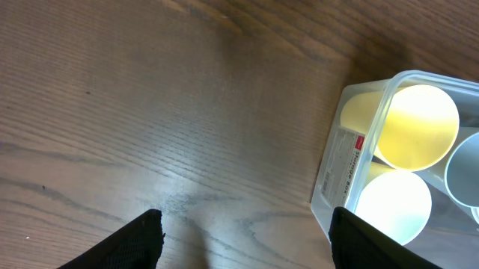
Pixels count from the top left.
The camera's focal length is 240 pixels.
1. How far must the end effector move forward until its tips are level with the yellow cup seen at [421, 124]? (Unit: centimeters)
The yellow cup seen at [421, 124]: 14.0 cm.
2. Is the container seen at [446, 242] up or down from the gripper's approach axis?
Move the gripper down.
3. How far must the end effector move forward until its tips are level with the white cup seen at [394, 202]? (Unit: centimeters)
The white cup seen at [394, 202]: 10.0 cm.
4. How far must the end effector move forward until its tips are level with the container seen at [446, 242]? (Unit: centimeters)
The container seen at [446, 242]: 17.0 cm.
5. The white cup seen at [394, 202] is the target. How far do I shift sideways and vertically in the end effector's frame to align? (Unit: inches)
The gripper should go 5.5 in to the right and 3.2 in down.
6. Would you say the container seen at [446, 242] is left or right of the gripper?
Right.
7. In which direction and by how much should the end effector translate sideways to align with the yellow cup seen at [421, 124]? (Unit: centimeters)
Approximately 17.2 cm to the right.
